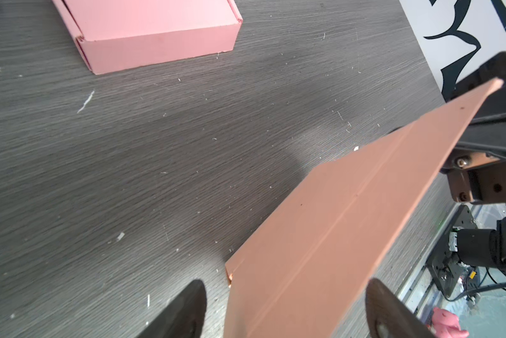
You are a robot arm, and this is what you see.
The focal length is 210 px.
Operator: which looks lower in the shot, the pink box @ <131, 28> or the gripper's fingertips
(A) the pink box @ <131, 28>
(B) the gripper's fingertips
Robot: B
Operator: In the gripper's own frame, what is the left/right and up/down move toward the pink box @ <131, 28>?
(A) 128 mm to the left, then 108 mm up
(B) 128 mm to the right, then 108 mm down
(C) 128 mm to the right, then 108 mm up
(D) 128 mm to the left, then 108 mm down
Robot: A
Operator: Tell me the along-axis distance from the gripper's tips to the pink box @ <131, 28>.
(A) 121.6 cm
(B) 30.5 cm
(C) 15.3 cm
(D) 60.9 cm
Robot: C
